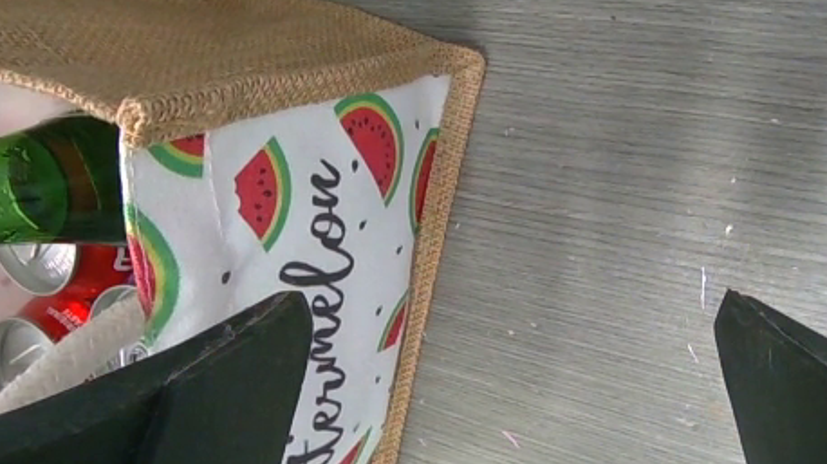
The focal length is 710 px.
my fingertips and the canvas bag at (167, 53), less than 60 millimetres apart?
no
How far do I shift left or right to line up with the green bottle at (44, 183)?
left: 125 millimetres
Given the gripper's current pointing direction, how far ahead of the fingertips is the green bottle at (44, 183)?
around 46 millimetres
